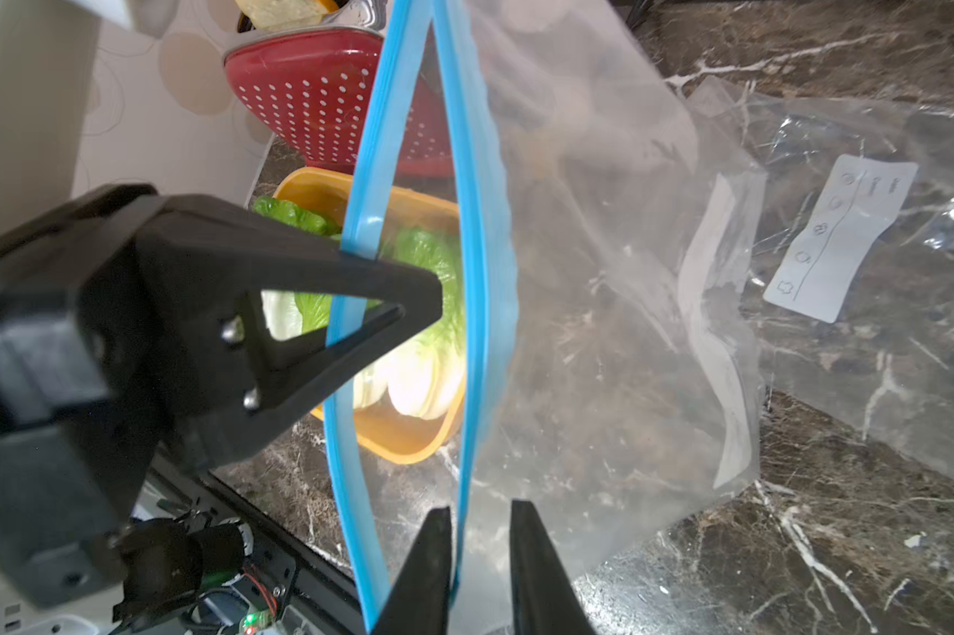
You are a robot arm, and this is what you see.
The lateral correction needed for the white label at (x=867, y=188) is to the right.
Along the gripper's pointing direction, the white label lies ahead of the fingertips by twenty-eight centimetres.
In the tool frame, the white label's up/down displacement from the approach line is three centimetres up.
